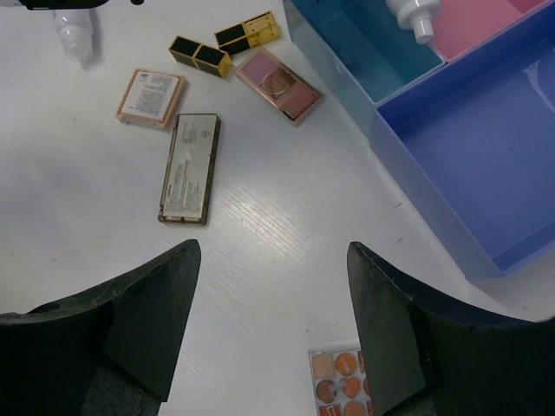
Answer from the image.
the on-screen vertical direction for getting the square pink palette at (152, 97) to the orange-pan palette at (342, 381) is down
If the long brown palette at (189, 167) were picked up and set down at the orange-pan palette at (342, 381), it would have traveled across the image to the right.
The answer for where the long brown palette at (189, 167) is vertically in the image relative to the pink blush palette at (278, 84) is down.
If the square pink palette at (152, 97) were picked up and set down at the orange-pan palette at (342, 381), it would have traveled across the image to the right.
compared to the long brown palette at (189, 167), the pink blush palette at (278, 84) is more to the right in this shot.
